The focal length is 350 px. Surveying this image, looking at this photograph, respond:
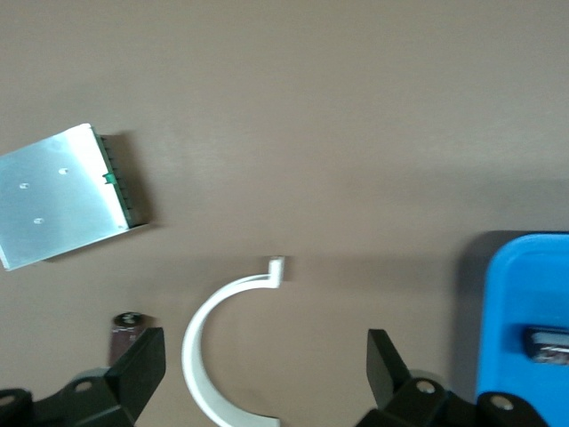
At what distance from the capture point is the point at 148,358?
0.135m

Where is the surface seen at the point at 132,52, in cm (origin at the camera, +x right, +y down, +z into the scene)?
(-14.3, -15.2, 31.6)

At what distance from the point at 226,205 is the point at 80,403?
0.240 meters

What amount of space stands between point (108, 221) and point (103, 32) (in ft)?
0.577

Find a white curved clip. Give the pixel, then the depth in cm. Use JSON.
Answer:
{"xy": [193, 357], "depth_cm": 33.3}

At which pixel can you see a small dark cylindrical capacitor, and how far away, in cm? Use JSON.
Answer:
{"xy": [126, 325], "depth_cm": 33.2}

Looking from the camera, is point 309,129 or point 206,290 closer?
point 309,129

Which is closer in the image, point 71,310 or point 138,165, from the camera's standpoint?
point 138,165

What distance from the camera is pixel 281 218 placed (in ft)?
1.063

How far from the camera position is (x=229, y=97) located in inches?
12.34

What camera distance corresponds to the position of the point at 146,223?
33.3 centimetres

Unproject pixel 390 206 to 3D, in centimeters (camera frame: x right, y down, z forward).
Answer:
(9.4, -1.0, 31.3)

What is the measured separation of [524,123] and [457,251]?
4.85 inches

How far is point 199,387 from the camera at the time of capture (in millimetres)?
334

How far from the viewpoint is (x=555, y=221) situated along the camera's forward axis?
30.0 cm

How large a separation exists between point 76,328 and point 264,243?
0.739 ft

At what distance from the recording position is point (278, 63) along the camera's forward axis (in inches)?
12.02

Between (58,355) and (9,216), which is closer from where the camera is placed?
(9,216)

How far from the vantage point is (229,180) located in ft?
1.063
